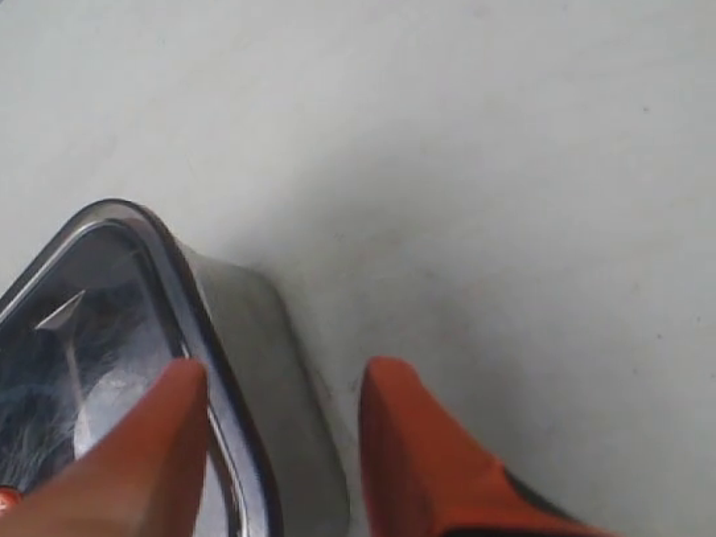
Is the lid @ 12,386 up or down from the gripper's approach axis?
Down.

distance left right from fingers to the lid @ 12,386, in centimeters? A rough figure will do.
Left 9 centimeters.

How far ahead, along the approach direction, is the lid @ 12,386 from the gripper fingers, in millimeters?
89 millimeters.

